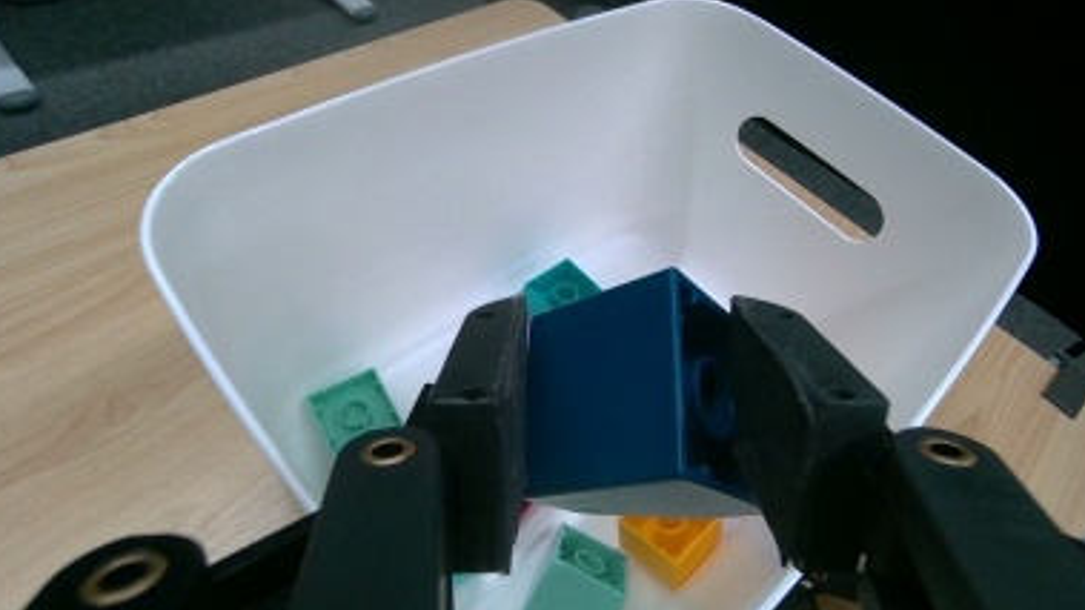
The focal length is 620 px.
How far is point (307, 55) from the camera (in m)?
1.429
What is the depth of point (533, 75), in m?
0.245
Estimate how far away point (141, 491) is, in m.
0.252
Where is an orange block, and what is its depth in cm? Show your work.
Pixel: (671, 539)
Edges: (627, 551), (710, 554)
Size in pixels = sqrt((710 - 627)^2 + (554 - 551)^2) = 83 px
True size: about 3.4 cm
Depth = focal length * true size / size in pixels = 620 * 3.4 / 83 = 25.4 cm
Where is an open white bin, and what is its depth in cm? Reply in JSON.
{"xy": [390, 173], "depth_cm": 22.6}
